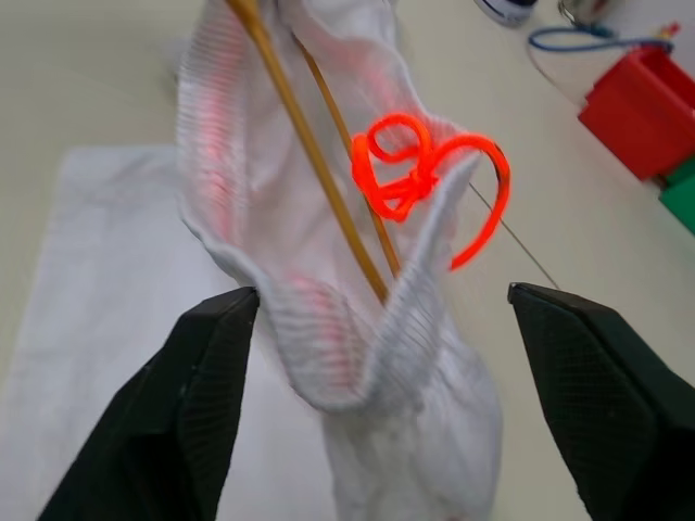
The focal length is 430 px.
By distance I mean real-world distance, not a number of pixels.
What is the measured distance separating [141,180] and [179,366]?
202 mm

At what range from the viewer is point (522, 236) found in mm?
360

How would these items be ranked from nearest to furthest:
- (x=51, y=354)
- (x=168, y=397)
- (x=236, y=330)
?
(x=168, y=397), (x=236, y=330), (x=51, y=354)

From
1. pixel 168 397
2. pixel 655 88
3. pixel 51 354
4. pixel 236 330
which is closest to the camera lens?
pixel 168 397

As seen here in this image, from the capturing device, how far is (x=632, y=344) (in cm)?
6.8

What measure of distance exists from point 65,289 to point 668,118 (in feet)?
1.788

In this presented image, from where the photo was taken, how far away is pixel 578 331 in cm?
7.4

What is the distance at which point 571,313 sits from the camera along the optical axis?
0.255ft

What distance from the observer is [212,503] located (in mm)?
69

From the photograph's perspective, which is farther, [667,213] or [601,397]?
[667,213]

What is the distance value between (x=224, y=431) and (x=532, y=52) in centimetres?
56.9

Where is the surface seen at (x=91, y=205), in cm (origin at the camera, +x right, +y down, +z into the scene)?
(-13.3, -2.9, 22.4)

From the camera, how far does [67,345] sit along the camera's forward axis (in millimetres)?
195

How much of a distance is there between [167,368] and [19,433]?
0.161 m

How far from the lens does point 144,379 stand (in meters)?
0.064

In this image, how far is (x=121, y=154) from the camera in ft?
0.783

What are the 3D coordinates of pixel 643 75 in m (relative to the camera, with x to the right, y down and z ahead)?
(0.301, -0.186, 0.429)

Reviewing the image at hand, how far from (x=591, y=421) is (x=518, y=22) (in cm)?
57.8

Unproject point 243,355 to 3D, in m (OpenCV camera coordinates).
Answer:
(-0.021, 0.020, 0.088)

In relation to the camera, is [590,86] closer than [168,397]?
No

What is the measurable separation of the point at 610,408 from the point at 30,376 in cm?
21.5

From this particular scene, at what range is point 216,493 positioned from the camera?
7.0cm
